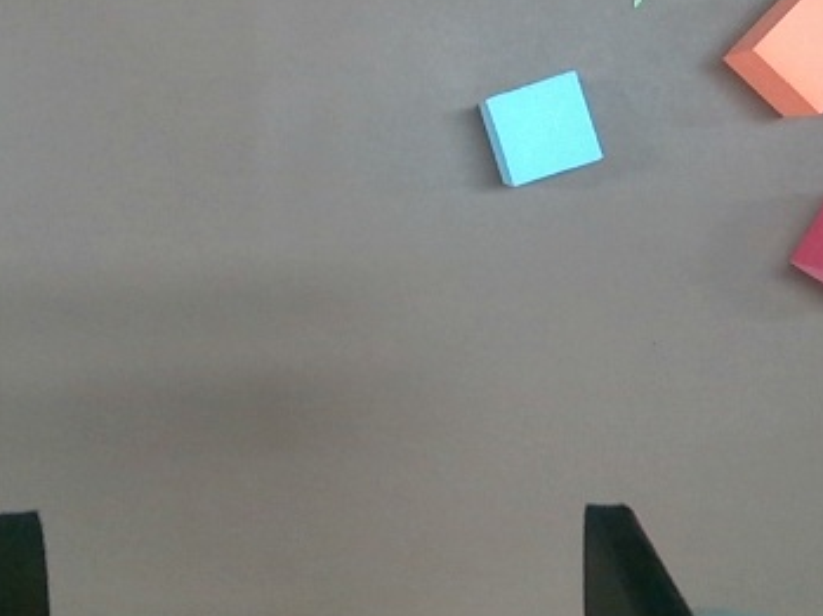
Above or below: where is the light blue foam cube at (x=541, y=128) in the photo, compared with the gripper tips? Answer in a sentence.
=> The light blue foam cube at (x=541, y=128) appears above the gripper tips in the photo.
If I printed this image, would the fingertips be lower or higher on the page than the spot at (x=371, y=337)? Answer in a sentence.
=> The fingertips are lower in the image.
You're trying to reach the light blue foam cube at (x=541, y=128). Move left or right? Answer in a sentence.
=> The answer is right.
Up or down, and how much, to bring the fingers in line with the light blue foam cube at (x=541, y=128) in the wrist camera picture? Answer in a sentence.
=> That's 5.2 cm up, gripper frame.
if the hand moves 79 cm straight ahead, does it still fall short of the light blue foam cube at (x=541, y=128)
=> No.
